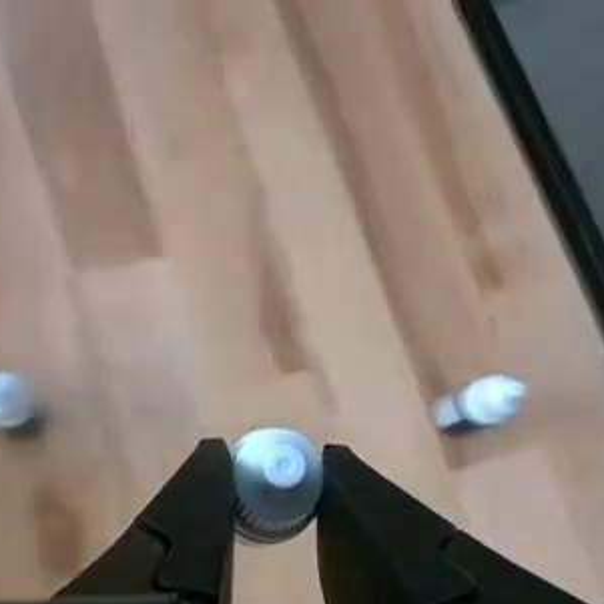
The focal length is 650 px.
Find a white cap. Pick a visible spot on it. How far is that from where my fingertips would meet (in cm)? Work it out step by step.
Where the fingertips would meet: pixel (292, 480), depth ≈ 11.0 cm
White cap: pixel (1, 394), depth ≈ 21.0 cm
Ahead = object depth − fingertip depth = 21.0 − 11.0 = 10.0 cm
Right of the fingertips ≈ -8.5 cm
Down from the fingertips ≈ -1.0 cm
Straight-line distance = √(ahead² + right² + down²) = √(10.0² + (-8.5)² + (-1.0)²) = 13.2 cm
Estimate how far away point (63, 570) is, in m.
0.237
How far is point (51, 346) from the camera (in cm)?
25.9
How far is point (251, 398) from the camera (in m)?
0.264
